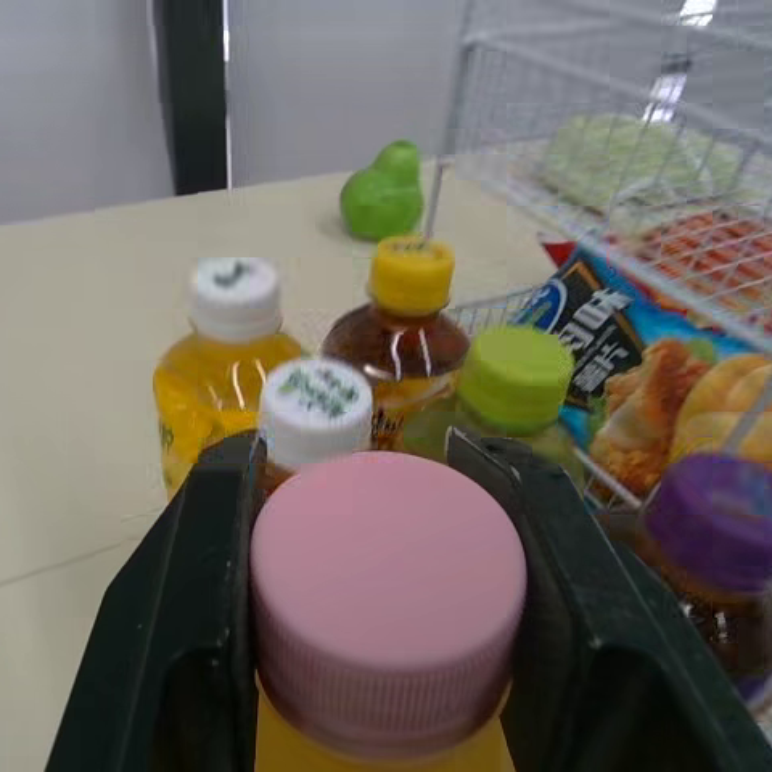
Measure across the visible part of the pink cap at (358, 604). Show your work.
Real size ≈ 2.8 cm
Edges: (254, 604), (521, 604)
Size in pixels = 521 - 254 = 267 px
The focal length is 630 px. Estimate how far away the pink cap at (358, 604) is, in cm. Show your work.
Distance from the camera = focal length * real size / size in pixels = 630 * 2.8 / 267 = 6.6 cm
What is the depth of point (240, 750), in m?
0.061
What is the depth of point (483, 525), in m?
0.072
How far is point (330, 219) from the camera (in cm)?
60.2
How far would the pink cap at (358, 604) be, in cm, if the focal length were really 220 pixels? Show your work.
Distance from the camera = focal length * real size / size in pixels = 220 * 2.8 / 267 = 2.3 cm
